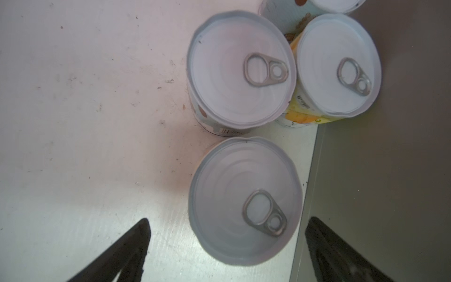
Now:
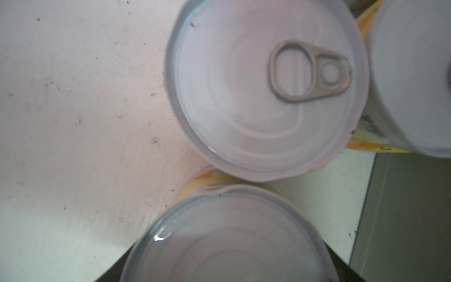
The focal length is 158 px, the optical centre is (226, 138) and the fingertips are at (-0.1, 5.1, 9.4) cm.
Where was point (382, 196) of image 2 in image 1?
[320, 154]
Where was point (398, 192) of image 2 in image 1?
[328, 149]
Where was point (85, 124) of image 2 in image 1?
[105, 110]
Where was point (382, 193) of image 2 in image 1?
[320, 153]
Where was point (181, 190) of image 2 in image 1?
[184, 158]
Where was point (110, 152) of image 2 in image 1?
[126, 132]
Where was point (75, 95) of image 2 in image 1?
[95, 88]
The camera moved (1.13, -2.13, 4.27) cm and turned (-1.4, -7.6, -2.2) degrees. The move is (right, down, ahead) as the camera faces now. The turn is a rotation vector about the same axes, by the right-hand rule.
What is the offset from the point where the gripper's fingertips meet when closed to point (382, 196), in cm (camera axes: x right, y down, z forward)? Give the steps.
Match in image 1: (320, 154)
Lens distortion: small
Corrected for the turn = (320, 154) rotated by (1.4, 7.6, 2.2) degrees = (350, 156)
Parallax in y = 156 - 196 = -40 px
Pixels from centre = 156 - 138 = 18 px
Depth = (focal length * move down - pixels from centre * move ahead) / parallax = (158 * (-2.13) - 18 * 4.27) / (-40) = (-336.54 - 76.86) / (-40) = -413.4 / (-40) = 10.3 cm
Right of the camera ~ 10.2 cm
Down from the camera ~ 3.5 cm
From the fingertips = (right, down, depth) - fingertips = (10.2, 3.5, 10.3) - (-0.1, 5.1, 9.4) = (10.3, -1.6, 0.9) cm
Would closing now pinch that exact spot? no
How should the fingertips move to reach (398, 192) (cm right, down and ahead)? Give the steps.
Match in image 1: (328, 149)
Lens distortion: small
Corrected for the turn = (328, 149) rotated by (1.4, 7.6, 2.2) degrees = (360, 151)
Parallax in y = 151 - 192 = -41 px
Pixels from centre = 151 - 138 = 13 px
Depth = (focal length * move down - pixels from centre * move ahead) / parallax = (158 * (-2.13) - 13 * 4.27) / (-41) = (-336.54 - 55.51) / (-41) = -392.05 / (-41) = 9.6 cm
Right of the camera ~ 10.4 cm
Down from the camera ~ 3.1 cm
From the fingertips = (right, down, depth) - fingertips = (10.4, 3.1, 9.6) - (-0.1, 5.1, 9.4) = (10.5, -2.0, 0.2) cm
Would closing now pinch that exact spot? no
